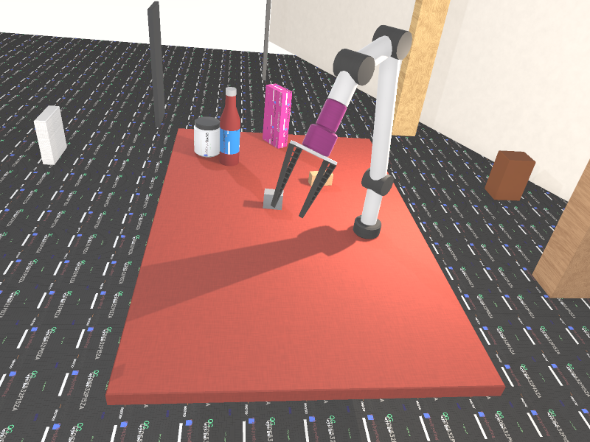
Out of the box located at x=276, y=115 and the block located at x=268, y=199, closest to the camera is the block.
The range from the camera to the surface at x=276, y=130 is 1.54 m.
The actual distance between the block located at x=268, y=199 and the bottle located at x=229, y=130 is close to 0.27 m.
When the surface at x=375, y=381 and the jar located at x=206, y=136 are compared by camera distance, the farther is the jar located at x=206, y=136.
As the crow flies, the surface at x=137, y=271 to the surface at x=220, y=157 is 1.01 m.
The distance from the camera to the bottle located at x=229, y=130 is 1.37 m.
